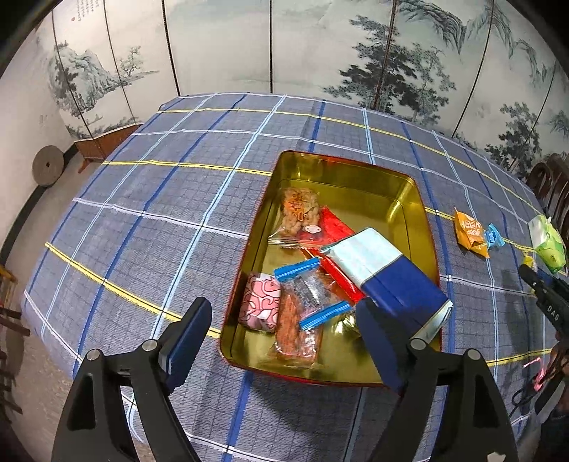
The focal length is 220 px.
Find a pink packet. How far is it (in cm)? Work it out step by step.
Pixel: (259, 302)
Edge pixels: (256, 330), (265, 273)
Size in pixels = sqrt((265 - 256)**2 + (330 - 273)**2) = 58 px
Physical size ~ 5.0 cm
Distance from the camera = focal length * physical size / size in pixels = 220 * 5.0 / 58 = 19.0 cm
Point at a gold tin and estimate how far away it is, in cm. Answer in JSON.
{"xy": [355, 170], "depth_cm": 25.4}
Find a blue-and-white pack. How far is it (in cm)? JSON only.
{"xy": [384, 269], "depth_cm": 16.6}
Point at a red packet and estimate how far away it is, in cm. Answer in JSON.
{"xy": [334, 227], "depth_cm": 23.0}
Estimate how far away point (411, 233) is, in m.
0.235
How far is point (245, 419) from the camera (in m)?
0.141
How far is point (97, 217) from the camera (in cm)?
25.8
